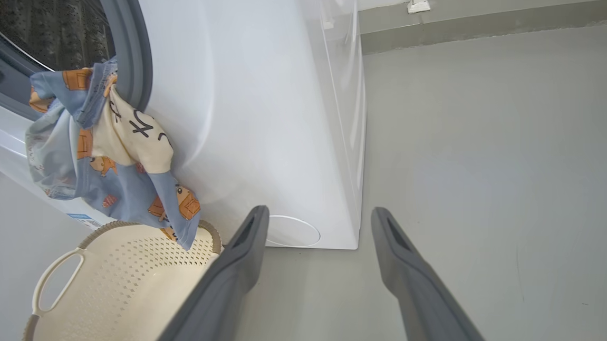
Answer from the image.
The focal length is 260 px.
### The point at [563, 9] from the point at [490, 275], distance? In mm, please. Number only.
819

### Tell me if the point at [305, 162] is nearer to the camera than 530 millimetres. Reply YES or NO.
YES

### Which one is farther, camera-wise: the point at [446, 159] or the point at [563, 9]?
point at [563, 9]

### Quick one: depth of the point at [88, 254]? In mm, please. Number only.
449

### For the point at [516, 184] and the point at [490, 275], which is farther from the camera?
point at [516, 184]

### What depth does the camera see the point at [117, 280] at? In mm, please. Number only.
488

